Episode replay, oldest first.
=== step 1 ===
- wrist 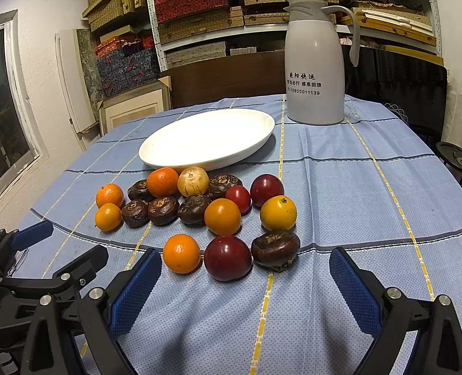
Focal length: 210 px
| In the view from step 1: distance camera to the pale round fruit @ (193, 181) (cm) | 25.7 |
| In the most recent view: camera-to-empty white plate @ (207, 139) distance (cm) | 41.9 |
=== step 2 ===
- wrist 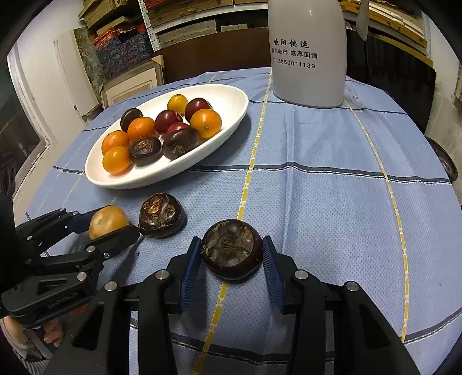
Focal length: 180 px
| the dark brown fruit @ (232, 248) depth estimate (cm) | 10.9 |
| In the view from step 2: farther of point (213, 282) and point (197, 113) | point (197, 113) |
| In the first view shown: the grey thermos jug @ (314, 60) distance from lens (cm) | 33.5 |
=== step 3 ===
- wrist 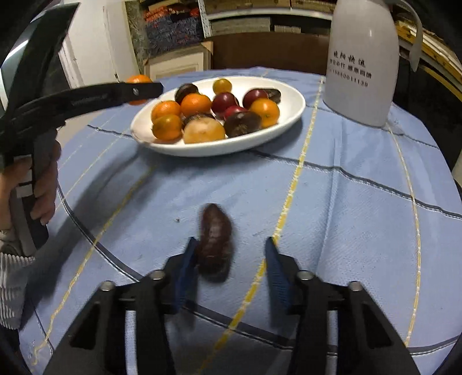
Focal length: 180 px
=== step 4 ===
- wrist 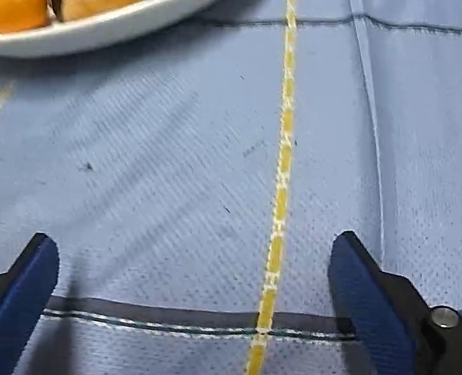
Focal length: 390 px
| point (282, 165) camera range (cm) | 15.6 |
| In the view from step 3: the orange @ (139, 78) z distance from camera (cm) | 13.4 |
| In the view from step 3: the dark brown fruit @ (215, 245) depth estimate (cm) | 10.6 |
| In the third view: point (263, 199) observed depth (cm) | 15.6 |
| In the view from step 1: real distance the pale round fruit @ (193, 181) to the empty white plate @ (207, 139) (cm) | 18.6 |
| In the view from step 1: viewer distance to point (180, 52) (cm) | 111.0 |
